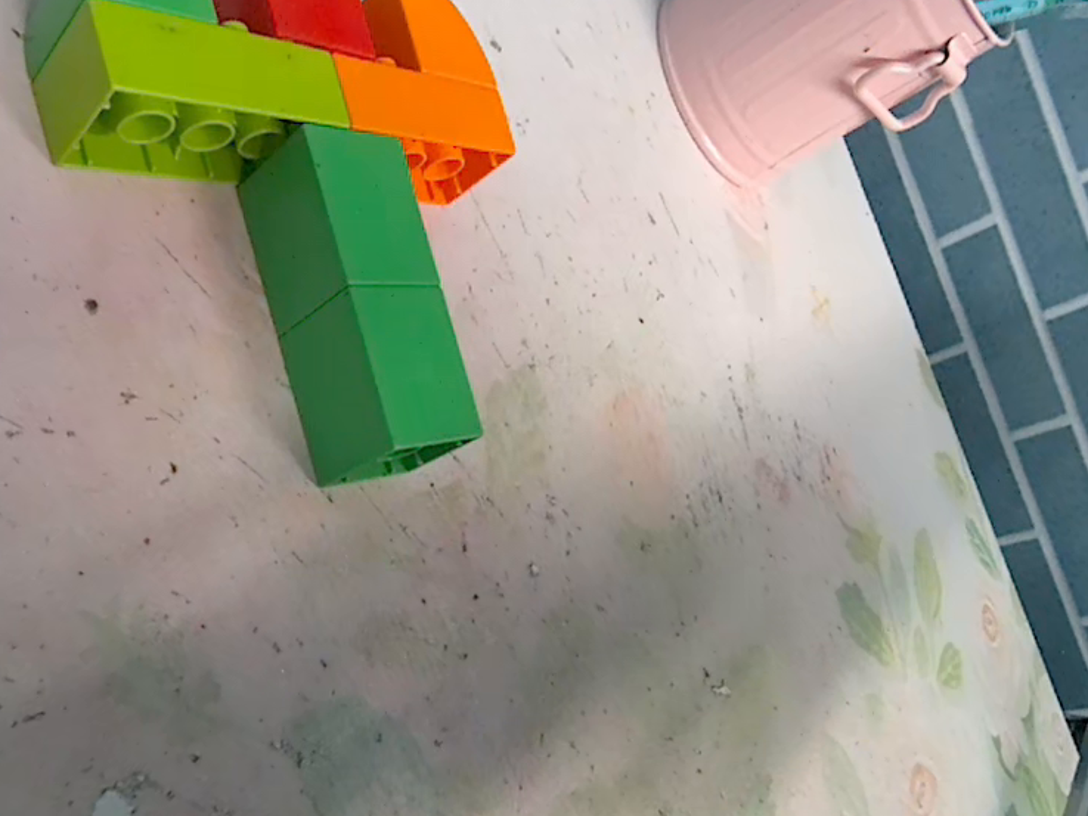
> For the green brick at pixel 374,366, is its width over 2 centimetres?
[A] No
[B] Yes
B
